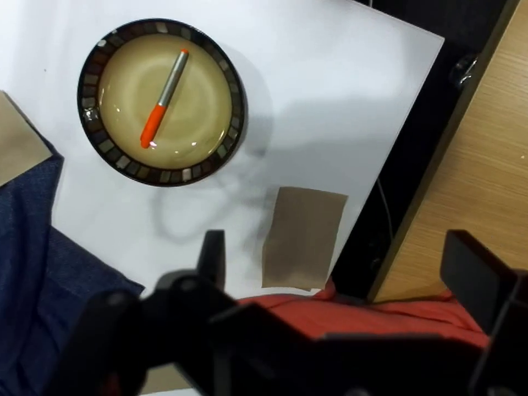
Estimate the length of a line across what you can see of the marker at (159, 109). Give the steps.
Physical span ≈ 13.7 cm
Edge pixels: (142, 147), (186, 50)
Span in pixels = √((186 - 142)² + (147 - 50)²) = 107 px
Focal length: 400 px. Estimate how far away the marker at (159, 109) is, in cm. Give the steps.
Distance from the camera = focal length · physical span / span in pixels = 400 · 13.7 / 107 = 51.2 cm
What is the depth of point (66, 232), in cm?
61.0
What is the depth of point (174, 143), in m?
0.55
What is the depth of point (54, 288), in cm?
63.4
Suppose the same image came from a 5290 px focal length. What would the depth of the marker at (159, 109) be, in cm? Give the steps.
Distance from the camera = focal length · physical span / span in pixels = 5290 · 13.7 / 107 = 677.3 cm
